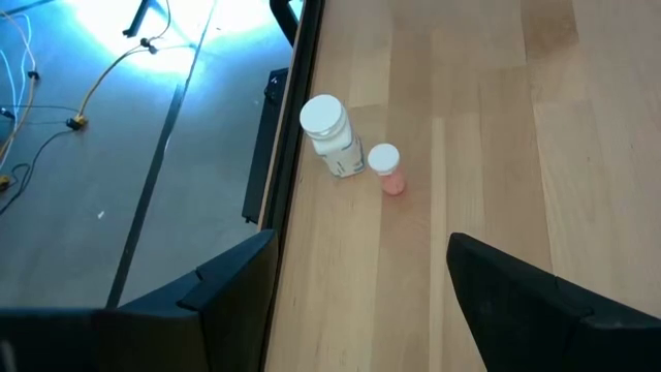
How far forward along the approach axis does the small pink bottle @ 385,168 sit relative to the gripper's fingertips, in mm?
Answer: 170 mm or so.
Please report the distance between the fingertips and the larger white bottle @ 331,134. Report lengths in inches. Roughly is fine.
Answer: 8 in from the fingertips.
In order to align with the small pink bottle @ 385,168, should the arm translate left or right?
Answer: I'd say right.
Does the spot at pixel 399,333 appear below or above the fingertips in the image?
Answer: In the image, the spot at pixel 399,333 is below the fingertips.
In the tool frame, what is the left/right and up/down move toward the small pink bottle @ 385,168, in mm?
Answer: The gripper should go 32 mm to the right and 23 mm down.
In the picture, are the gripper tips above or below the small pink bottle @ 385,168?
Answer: The gripper tips appear below the small pink bottle @ 385,168 in the picture.
